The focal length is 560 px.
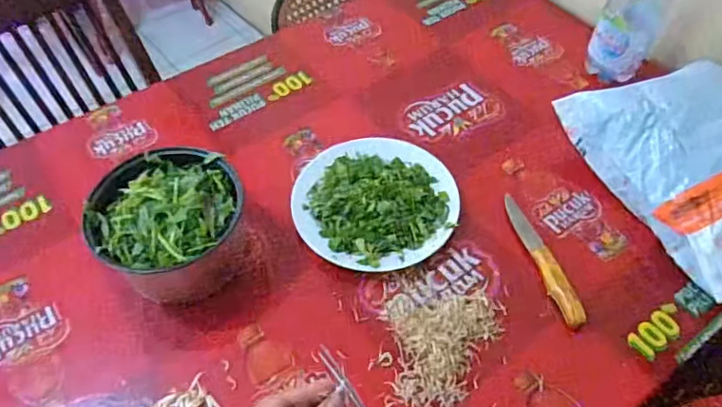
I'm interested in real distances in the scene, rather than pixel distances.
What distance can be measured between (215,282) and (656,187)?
0.56m

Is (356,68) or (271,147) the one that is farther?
(356,68)

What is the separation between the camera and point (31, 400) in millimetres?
613

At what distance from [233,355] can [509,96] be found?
587 millimetres

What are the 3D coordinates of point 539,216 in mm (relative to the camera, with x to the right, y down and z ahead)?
(240, 17, 747)

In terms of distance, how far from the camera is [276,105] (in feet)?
2.92

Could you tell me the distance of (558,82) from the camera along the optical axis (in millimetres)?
923

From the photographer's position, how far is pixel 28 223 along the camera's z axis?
0.75 m

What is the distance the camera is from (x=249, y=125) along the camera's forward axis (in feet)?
2.85

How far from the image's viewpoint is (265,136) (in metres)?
0.86

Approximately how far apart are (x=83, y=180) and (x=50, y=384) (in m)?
0.29

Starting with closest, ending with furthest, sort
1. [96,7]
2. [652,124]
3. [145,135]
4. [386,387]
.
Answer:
[386,387] → [652,124] → [145,135] → [96,7]

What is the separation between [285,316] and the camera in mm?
674

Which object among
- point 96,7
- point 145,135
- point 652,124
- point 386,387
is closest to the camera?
point 386,387

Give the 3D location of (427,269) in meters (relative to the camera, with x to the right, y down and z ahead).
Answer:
(0.084, 0.084, 0.706)

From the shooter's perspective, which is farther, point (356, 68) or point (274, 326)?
point (356, 68)

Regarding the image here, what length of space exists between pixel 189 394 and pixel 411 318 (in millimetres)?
261

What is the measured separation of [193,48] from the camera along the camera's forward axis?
2.06 m

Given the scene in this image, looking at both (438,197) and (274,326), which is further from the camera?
(438,197)

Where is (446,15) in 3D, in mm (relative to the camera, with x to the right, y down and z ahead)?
(158, -345, 1021)

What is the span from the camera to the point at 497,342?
641mm

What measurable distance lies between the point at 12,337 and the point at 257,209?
0.33m

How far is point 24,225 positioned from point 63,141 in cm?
15.2
